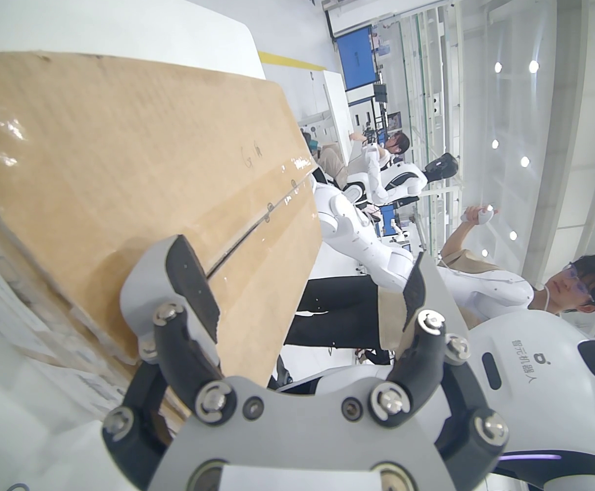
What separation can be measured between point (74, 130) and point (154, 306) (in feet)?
0.247

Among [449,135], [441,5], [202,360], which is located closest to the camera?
[202,360]

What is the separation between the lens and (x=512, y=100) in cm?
430.5

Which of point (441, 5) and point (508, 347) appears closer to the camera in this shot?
point (508, 347)

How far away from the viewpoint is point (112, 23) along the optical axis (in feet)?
0.844

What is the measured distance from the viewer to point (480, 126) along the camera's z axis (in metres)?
5.025

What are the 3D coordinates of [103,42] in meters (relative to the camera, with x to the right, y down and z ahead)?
(-0.224, -0.234, 0.248)

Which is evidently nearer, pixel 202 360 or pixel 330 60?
pixel 202 360

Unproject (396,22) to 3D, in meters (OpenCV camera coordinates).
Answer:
(2.023, -4.594, 4.433)

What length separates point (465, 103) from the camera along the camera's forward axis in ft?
16.066

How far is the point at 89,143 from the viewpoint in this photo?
9.1cm

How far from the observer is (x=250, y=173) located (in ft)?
0.643

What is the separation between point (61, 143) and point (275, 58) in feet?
9.955

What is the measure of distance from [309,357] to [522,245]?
562.8cm

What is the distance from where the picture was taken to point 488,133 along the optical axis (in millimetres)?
5097

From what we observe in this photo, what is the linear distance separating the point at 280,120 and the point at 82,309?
25.2 centimetres

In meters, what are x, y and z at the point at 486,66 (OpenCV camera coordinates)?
(3.996, -3.799, 4.451)

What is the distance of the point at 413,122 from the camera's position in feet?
18.532

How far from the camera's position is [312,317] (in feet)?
4.138

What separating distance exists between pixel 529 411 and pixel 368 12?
21.197 feet

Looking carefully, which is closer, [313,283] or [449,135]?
[313,283]

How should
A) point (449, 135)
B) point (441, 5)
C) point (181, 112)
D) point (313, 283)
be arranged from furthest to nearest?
point (449, 135) → point (441, 5) → point (313, 283) → point (181, 112)

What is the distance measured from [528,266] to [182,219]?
280.16 inches
